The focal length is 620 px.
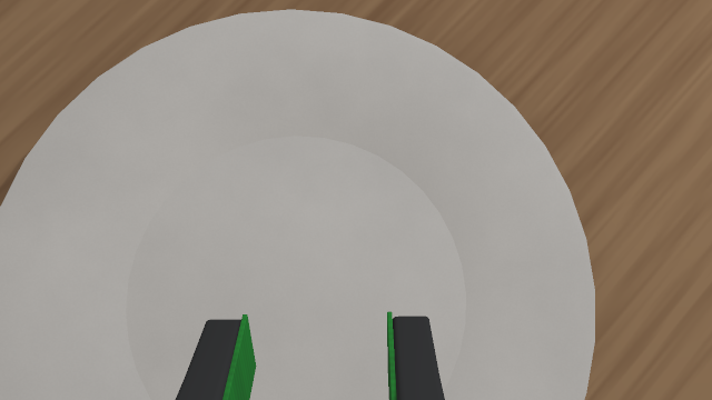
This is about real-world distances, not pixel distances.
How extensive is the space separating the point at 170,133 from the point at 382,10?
0.371 ft

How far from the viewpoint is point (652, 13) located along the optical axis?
0.304 m

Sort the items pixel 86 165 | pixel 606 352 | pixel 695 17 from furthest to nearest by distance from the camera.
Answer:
pixel 695 17 → pixel 606 352 → pixel 86 165

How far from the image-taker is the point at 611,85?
298 millimetres

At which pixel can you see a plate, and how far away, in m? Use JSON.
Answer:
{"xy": [292, 222], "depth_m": 0.272}

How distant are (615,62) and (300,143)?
15.7cm

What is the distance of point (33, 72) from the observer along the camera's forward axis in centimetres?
27.3

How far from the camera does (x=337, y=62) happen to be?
0.898ft

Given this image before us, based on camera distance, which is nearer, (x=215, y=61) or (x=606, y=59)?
(x=215, y=61)

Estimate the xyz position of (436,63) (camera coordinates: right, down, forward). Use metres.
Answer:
(0.036, -0.060, 0.275)

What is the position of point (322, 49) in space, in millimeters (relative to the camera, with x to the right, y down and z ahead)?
(-15, -66, 273)

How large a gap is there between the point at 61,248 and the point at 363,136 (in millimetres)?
135

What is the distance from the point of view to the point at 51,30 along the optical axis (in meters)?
0.276

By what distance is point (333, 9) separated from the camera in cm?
29.0

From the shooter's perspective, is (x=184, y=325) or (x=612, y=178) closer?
(x=184, y=325)

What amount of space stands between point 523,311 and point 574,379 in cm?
3.5

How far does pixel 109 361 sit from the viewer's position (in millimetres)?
256

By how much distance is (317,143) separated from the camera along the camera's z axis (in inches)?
10.91
